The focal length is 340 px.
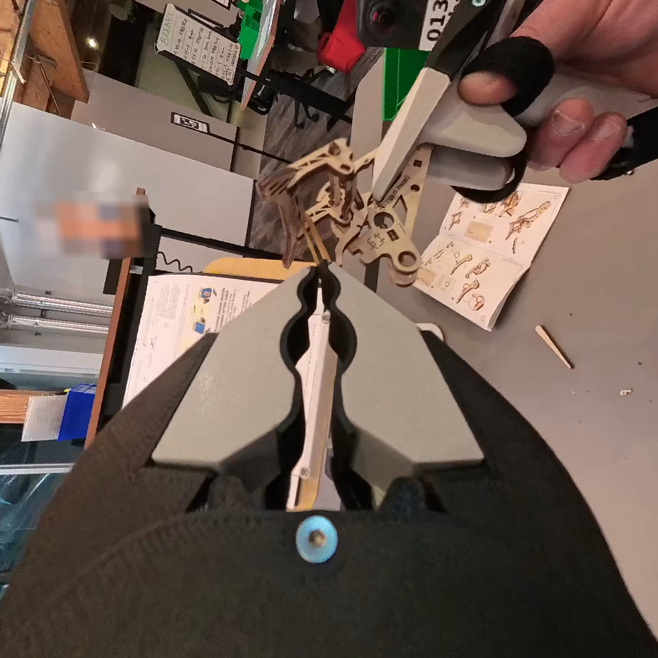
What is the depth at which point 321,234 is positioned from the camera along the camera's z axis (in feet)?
9.486

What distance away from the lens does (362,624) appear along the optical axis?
0.045 meters

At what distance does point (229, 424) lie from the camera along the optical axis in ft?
0.233

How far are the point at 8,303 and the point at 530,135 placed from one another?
4.918m

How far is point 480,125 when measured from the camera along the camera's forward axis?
160mm

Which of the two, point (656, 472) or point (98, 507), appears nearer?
point (98, 507)

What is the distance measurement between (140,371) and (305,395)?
34.5 centimetres

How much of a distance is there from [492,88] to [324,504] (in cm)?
74.7

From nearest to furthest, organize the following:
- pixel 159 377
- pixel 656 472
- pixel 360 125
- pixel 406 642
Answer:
pixel 406 642 < pixel 159 377 < pixel 656 472 < pixel 360 125

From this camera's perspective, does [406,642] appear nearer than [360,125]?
Yes

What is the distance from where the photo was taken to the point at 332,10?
2.217 m

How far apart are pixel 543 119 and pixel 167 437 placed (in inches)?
8.61

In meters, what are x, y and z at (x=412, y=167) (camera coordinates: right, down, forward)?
(0.041, -0.081, 0.165)

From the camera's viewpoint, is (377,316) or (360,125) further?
(360,125)

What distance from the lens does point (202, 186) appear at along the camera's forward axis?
4544 millimetres

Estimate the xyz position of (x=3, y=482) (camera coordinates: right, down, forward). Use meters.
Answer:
(-3.741, 1.724, 3.952)

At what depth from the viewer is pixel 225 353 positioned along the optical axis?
0.287 ft

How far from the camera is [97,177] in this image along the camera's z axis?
13.054ft

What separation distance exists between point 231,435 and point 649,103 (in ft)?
0.808

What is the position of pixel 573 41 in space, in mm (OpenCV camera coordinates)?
(113, -134, 151)

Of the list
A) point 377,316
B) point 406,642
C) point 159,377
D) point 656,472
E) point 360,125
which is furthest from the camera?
point 360,125

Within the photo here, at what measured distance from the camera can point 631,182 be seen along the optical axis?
0.314m

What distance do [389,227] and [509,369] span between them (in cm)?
30.5
